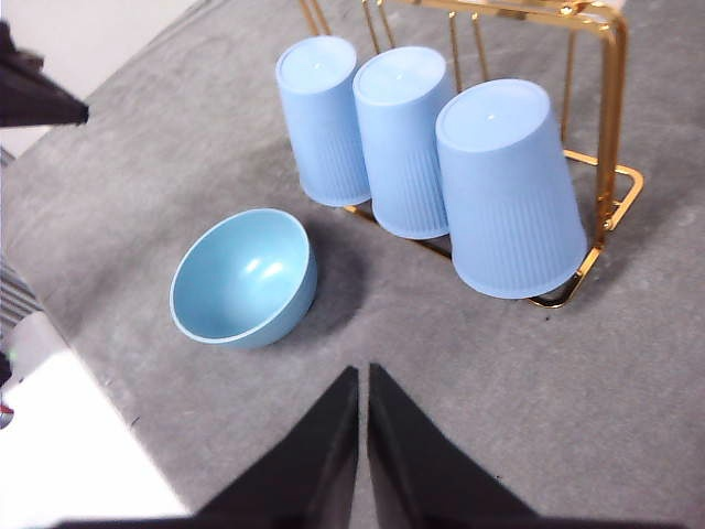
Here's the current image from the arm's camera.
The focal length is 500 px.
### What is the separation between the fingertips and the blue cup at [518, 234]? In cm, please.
17.4

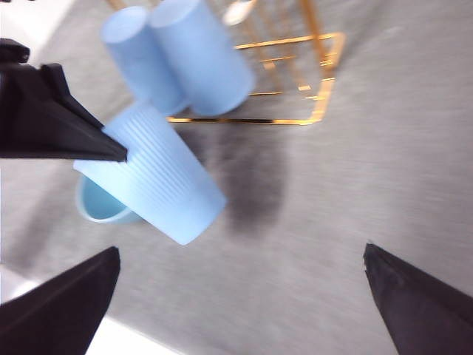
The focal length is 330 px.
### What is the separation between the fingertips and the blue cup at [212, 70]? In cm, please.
26.0

